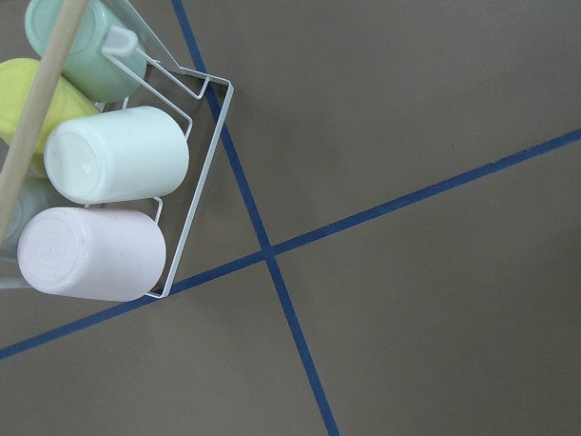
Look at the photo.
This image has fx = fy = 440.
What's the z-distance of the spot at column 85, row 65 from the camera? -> 32.0 centimeters.
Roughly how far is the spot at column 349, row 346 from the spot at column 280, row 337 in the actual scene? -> 6.7 centimeters.
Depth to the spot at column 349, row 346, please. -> 41.9 centimeters.
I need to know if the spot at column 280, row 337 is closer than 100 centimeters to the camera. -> Yes.
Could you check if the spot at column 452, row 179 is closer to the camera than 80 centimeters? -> Yes.
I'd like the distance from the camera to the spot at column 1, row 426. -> 44.6 centimeters.
